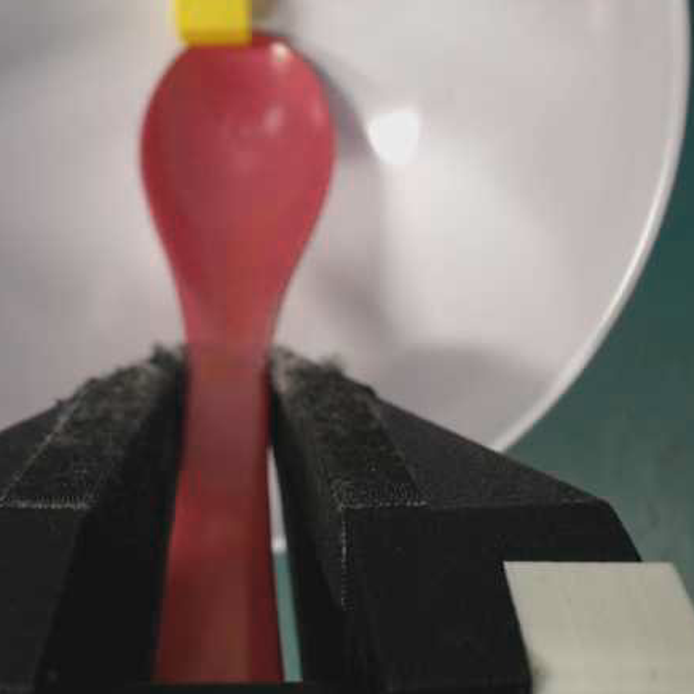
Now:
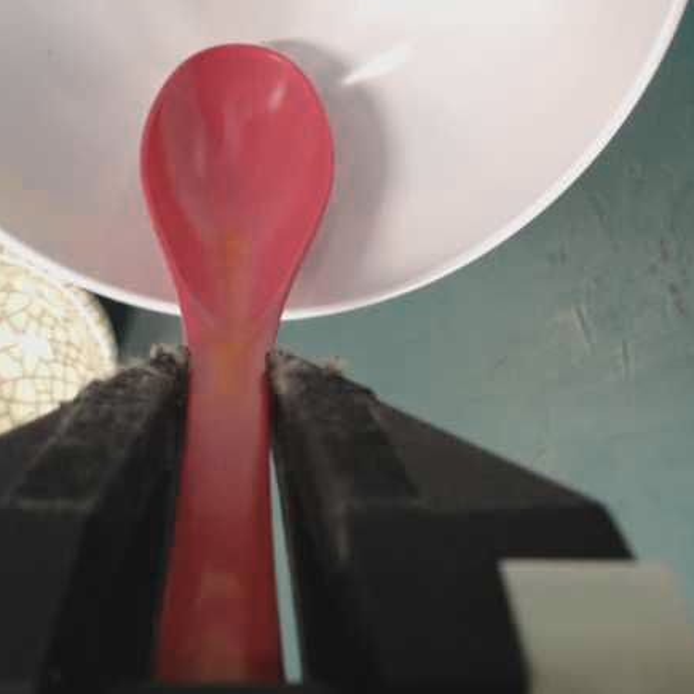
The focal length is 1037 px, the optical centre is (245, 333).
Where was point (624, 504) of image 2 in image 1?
out of view
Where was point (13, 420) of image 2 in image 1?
out of view
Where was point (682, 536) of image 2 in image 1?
out of view
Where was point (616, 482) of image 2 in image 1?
out of view
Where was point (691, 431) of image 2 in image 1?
out of view
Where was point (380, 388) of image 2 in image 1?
hidden
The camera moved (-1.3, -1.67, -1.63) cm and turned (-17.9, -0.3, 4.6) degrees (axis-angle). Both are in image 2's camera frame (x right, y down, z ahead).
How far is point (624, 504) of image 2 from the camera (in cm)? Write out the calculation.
Match in image 1: out of view, so can't triangulate
Estimated depth ~ 30.4 cm
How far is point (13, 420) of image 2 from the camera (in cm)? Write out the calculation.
Match in image 1: out of view, so can't triangulate
Estimated depth ~ 30.1 cm
